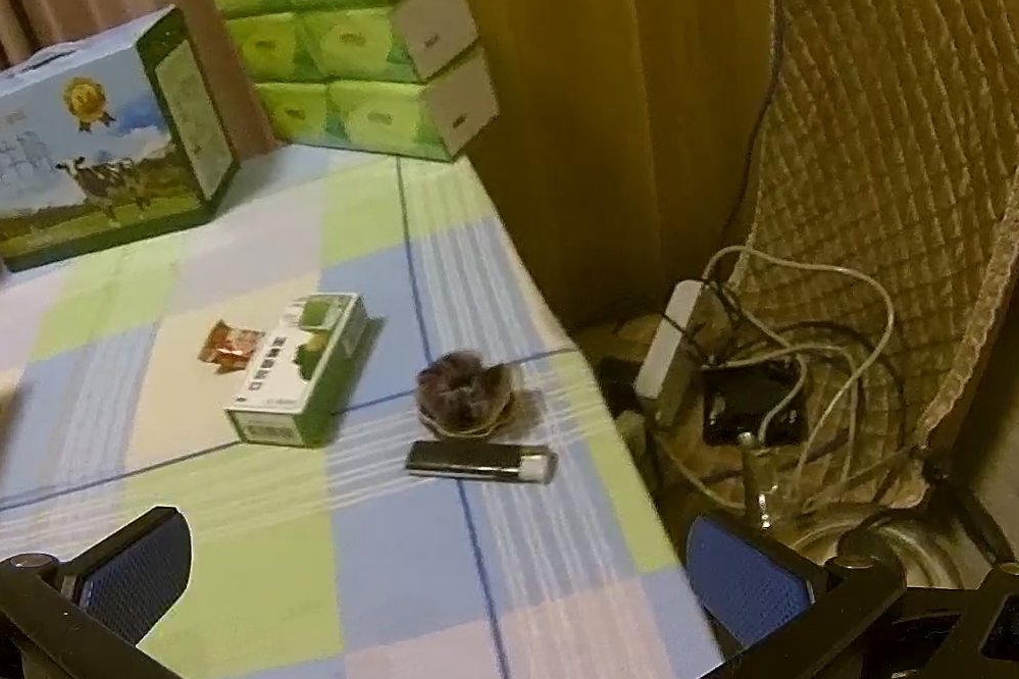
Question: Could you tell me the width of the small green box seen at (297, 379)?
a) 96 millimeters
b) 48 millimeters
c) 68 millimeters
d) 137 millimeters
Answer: c

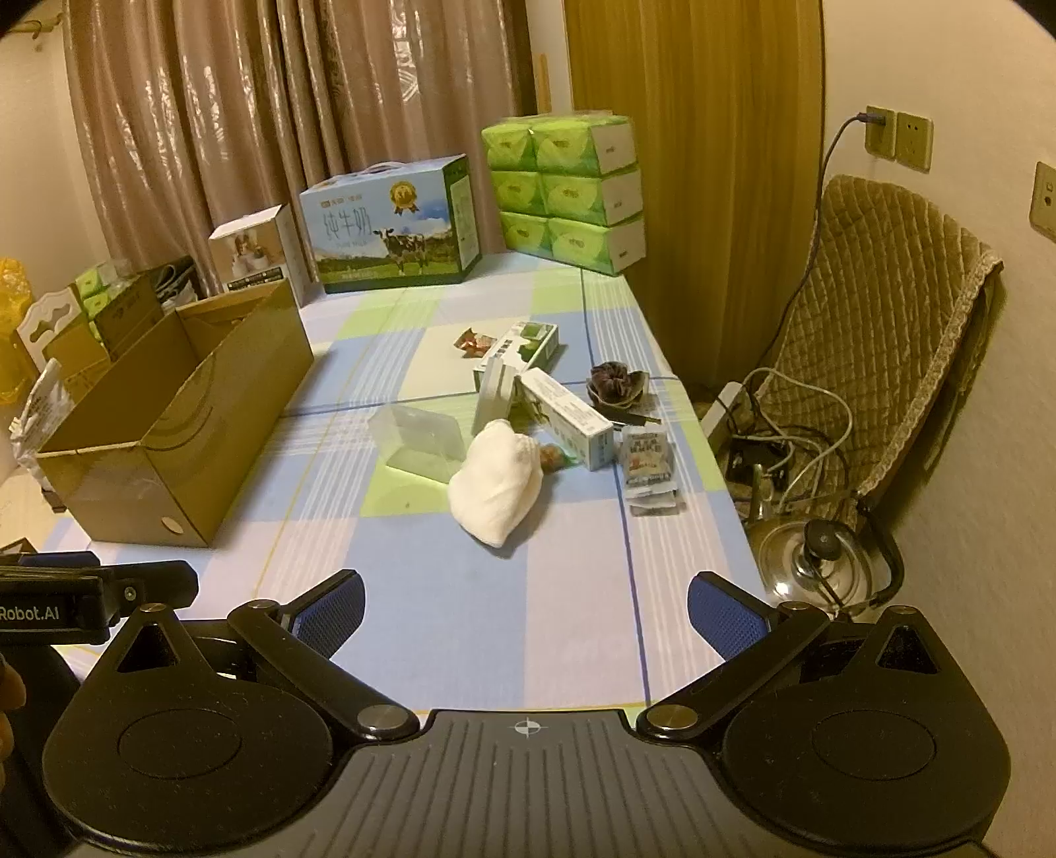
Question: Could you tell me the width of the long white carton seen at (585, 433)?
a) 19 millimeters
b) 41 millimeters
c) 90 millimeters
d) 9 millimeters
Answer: b

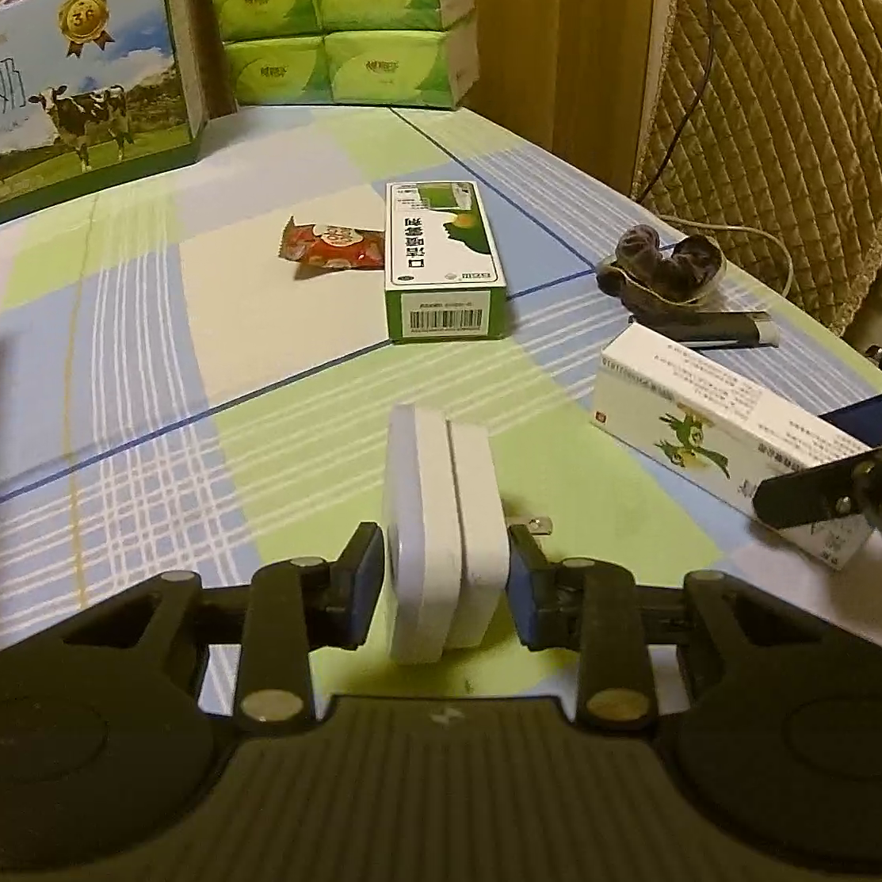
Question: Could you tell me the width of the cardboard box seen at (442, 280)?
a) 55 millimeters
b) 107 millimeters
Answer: a

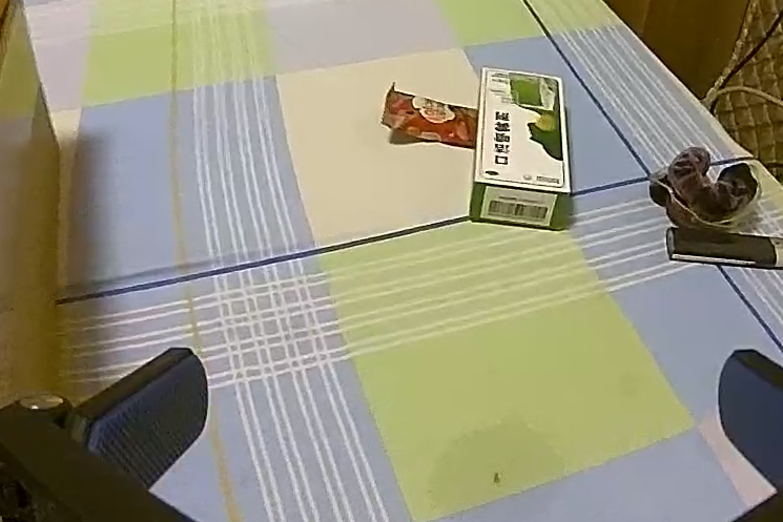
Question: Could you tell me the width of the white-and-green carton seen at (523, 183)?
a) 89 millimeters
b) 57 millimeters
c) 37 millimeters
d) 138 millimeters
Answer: b

